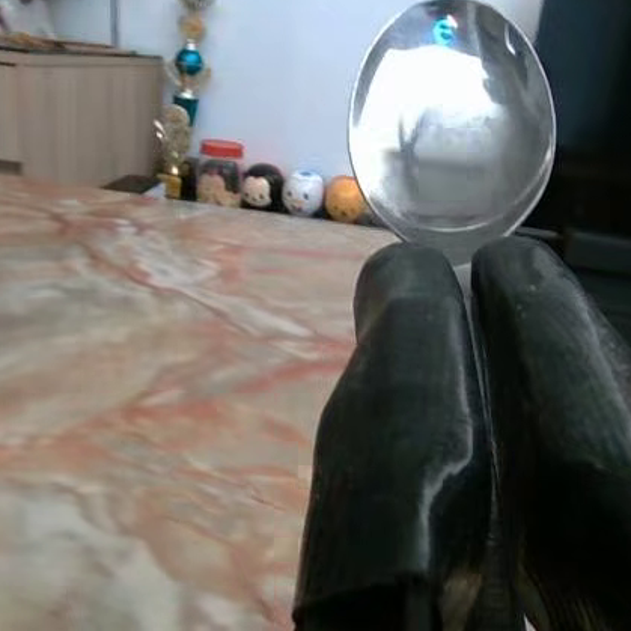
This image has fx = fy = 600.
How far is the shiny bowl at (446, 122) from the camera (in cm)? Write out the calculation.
Actual span ≈ 4.2 cm
Endpoints: (358, 78), (550, 174)
Span in pixels = √((550 - 358)² + (174 - 78)²) = 215 px
Distance from the camera = focal length · actual span / span in pixels = 600 · 4.2 / 215 = 11.7 cm
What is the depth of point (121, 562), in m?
0.268
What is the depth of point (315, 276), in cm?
65.1
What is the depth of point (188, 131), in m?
1.433
